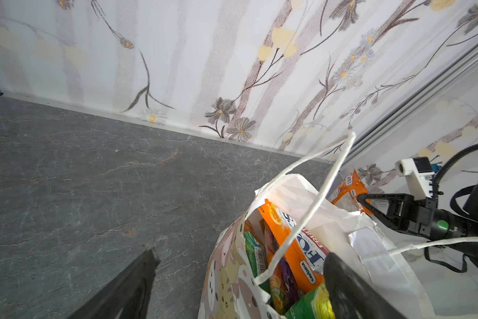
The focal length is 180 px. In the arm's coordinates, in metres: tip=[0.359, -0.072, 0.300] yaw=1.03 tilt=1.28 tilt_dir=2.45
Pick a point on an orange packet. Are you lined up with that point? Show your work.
Orange packet: at (305, 254)
Spot straight below the gripper: (154, 318)
Offset right in the image ≈ 0.142 m
Offset up in the image ≈ 0.047 m
Image right, in the arm's axes = (cos(yaw), sin(yaw)) = (cos(1.03), sin(1.03)) = (0.515, 0.857)
Image up, in the arm's axes = (-sin(yaw), cos(yaw)) = (-0.857, 0.515)
Move = offset right · image right + offset up · image up = 0.142 · (0.515, 0.857) + 0.047 · (-0.857, 0.515) = (0.033, 0.146) m
New position = tip + move = (0.359, -0.072) + (0.033, 0.146) = (0.392, 0.074) m
Distance to move = √(0.033² + 0.146²) = 0.150 m
Lined up (within 0.02 m)? 0.150 ≥ 0.02, so no
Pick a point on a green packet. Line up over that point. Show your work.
Green packet: at (312, 307)
Spot straight below the gripper: (154, 318)
Offset right in the image ≈ 0.112 m
Offset up in the image ≈ -0.008 m, after correcting for the viewing angle (in raw pixels, the point is above the landing spot)
Image right, in the arm's axes = (cos(yaw), sin(yaw)) = (cos(1.03), sin(1.03)) = (0.515, 0.857)
Image up, in the arm's axes = (-sin(yaw), cos(yaw)) = (-0.857, 0.515)
Move = offset right · image right + offset up · image up = 0.112 · (0.515, 0.857) + (-0.008) · (-0.857, 0.515) = (0.065, 0.092) m
New position = tip + move = (0.359, -0.072) + (0.065, 0.092) = (0.424, 0.020) m
Distance to move = √(0.065² + 0.092²) = 0.113 m
Already lined up (within 0.02 m)? 0.113 ≥ 0.02, so no
